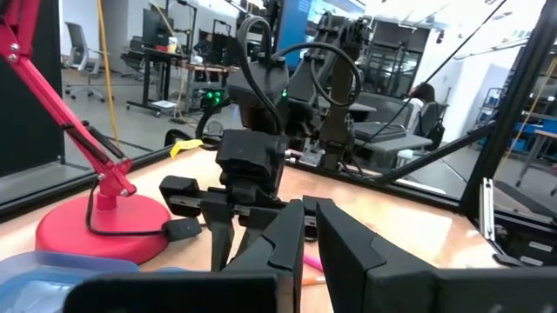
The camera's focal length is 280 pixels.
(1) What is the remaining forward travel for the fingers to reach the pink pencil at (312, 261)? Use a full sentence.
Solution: The approach-axis offset between the TCP and the pink pencil at (312, 261) is 233 mm.
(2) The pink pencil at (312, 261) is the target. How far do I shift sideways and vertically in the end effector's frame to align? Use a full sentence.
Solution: The alignment correction needed for the pink pencil at (312, 261) in the gripper's own frame is 34 mm to the right and 220 mm down.
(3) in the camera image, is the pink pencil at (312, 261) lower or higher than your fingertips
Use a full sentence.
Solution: The pink pencil at (312, 261) is lower in the camera image.
